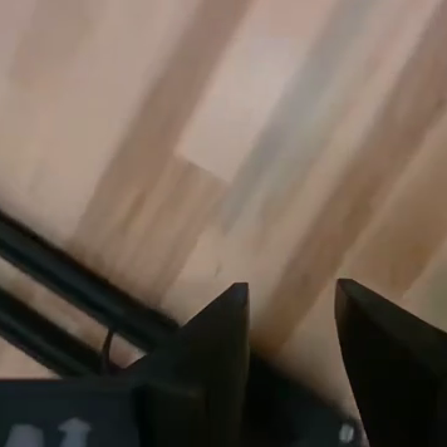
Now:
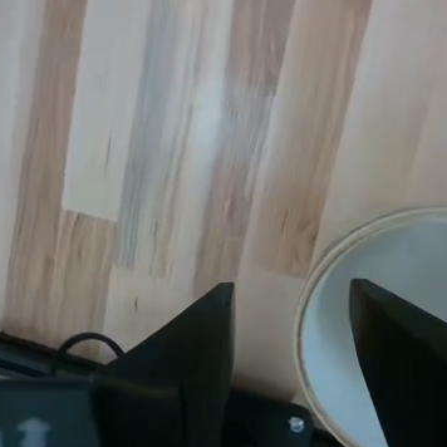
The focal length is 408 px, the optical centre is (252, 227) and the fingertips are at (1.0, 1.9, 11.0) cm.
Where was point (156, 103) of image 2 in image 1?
[314, 85]
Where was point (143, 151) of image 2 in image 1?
[283, 125]
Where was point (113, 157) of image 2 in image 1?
[251, 119]
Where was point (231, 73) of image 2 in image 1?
[400, 86]
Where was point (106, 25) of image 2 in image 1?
out of view
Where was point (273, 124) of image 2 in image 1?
[423, 153]
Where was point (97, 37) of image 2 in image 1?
out of view
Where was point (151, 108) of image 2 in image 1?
[306, 88]
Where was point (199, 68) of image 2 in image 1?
[375, 64]
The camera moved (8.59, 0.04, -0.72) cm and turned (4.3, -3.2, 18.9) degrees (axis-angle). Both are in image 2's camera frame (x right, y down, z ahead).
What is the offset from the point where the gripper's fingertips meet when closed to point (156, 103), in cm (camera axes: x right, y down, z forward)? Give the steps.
Match in image 1: (314, 85)
Lens distortion: small
With the camera's turn undone = (314, 85) rotated by (-4.3, 3.2, -18.9) degrees = (292, 101)
Shift in x = 292 - 156 = 136 px
Pixels from centre = 292 - 252 = 40 px
Depth = (focal length × move right - pixels from centre × move ahead) / shift = (408 × 8.59 - 40 × (-0.72)) / 136 = (3504.72 - (-28.8)) / 136 = 3533.52 / 136 = 26.0 cm
Right of the camera = (x - centre x) × depth / focal length = (156 - 252) × 26.0 / 408 = -6.1 cm
Down from the camera = (y - centre y) × depth / focal length = (103 - 227) × 26.0 / 408 = -7.9 cm
From the fingertips = (right, down, depth) - fingertips = (-6.1, -7.9, 26.0) - (1.0, 1.9, 11.0) = (-7.1, -9.8, 15.0) cm
Would the fingertips close on that exact spot? no
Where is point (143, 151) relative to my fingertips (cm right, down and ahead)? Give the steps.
Match in image 1: (283, 125)
Lens distortion: small
With the camera's turn undone = (283, 125) rotated by (-4.3, 3.2, -18.9) degrees = (276, 148)
Shift in x = 276 - 143 = 133 px
Pixels from centre = 276 - 252 = 24 px
Depth = (focal length × move right - pixels from centre × move ahead) / shift = (408 × 8.59 - 24 × (-0.72)) / 133 = (3504.72 - (-17.28)) / 133 = 3522 / 133 = 26.5 cm
Right of the camera = (x - centre x) × depth / focal length = (143 - 252) × 26.5 / 408 = -7.1 cm
Down from the camera = (y - centre y) × depth / focal length = (151 - 227) × 26.5 / 408 = -4.9 cm
From the fingertips = (right, down, depth) - fingertips = (-7.1, -4.9, 26.5) - (1.0, 1.9, 11.0) = (-8.1, -6.8, 15.5) cm
Would the fingertips close on that exact spot? no
